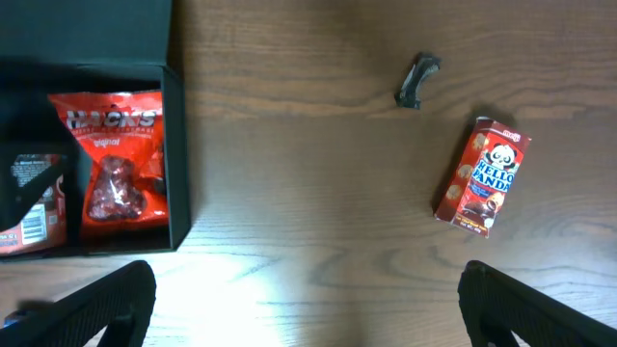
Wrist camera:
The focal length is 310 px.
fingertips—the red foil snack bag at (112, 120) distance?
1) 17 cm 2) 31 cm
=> 2)
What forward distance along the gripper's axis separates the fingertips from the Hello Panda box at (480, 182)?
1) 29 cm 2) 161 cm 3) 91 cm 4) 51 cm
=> 1)
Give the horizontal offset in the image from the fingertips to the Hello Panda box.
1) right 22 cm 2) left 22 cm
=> 1)
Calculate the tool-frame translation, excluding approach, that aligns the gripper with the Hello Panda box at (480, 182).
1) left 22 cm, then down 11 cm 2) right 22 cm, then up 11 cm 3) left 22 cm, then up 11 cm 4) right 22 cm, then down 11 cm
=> 4)
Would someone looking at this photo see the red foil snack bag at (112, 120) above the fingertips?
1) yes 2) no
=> 1)
